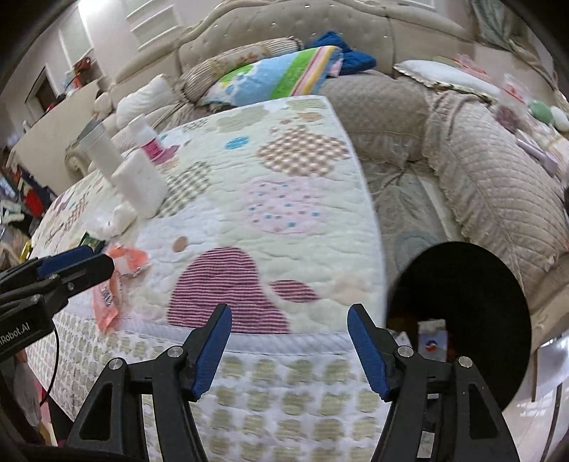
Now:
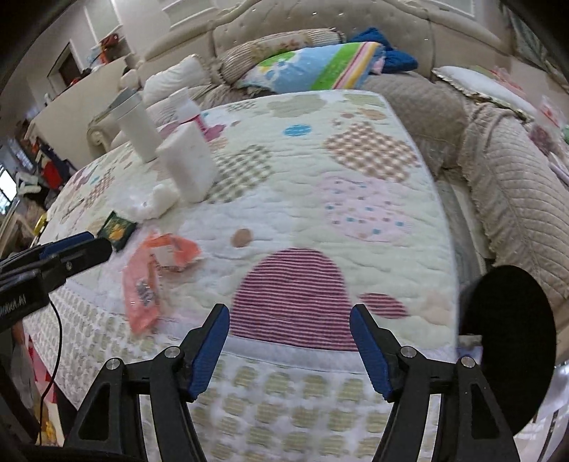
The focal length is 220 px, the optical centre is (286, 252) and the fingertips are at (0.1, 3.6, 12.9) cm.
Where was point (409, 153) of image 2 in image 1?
[339, 147]
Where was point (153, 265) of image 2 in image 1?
[116, 274]
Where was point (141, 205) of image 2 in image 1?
[106, 225]
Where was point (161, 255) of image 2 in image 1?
[120, 265]
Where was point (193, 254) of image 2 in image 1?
[143, 261]
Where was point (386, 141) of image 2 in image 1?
[317, 140]
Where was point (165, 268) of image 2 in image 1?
[124, 276]
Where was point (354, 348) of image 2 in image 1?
[265, 331]
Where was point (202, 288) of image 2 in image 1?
[150, 288]
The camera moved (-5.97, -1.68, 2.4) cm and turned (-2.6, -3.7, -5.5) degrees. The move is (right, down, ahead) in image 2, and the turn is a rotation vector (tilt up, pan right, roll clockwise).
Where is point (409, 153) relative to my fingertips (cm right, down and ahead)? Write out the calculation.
In image 1: (339, 147)
Lens distortion: too large to triangulate
Depth by eye ≈ 24.1 cm
Right of the camera ≈ 16.7 cm
Down from the camera ≈ -13.5 cm
Offset = (right, down, depth) - fingertips = (16.7, -13.5, 24.1) - (0.1, 3.6, 12.9) = (16.6, -17.1, 11.2) cm
Between the fingers? no
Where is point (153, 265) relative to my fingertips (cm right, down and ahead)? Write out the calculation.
In image 1: (116, 274)
Lens distortion: too large to triangulate
Depth by eye ≈ 19.3 cm
Right of the camera ≈ -13.4 cm
Down from the camera ≈ 1.3 cm
Offset = (right, down, depth) - fingertips = (-13.4, 1.3, 19.3) - (0.1, 3.6, 12.9) = (-13.5, -2.3, 6.4) cm
Between the fingers? no
